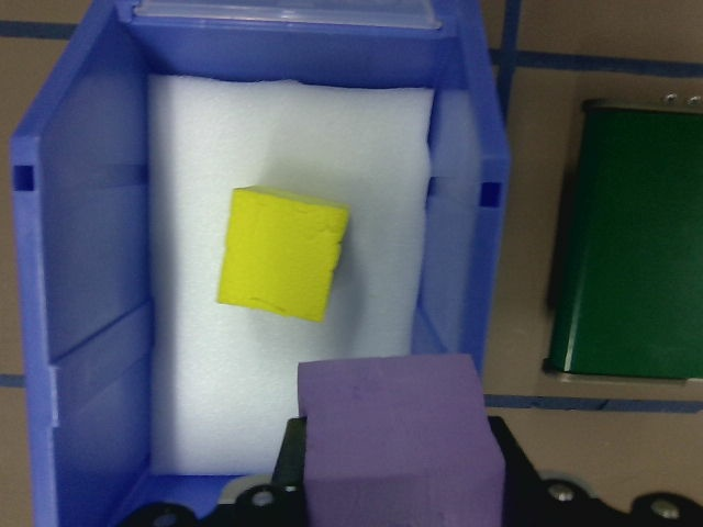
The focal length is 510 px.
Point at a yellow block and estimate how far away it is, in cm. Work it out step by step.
Location: (283, 235)
Opposite edges: (226, 241), (336, 263)
Size in the image = √((336 - 226)² + (263 - 241)²) = 112 px
Actual size ≈ 5.7 cm
Depth = focal length · actual size / size in the image = 510 · 5.7 / 112 = 26.0 cm
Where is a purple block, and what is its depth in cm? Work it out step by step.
Location: (403, 452)
Opposite edges: (306, 445), (493, 440)
Size in the image = √((493 - 306)² + (445 - 440)²) = 187 px
Actual size ≈ 4.8 cm
Depth = focal length · actual size / size in the image = 510 · 4.8 / 187 = 13.1 cm
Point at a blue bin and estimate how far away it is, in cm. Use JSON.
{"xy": [79, 142], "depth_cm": 23.5}
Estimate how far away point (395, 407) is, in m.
0.142
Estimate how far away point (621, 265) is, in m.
0.286
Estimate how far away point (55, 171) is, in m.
0.218
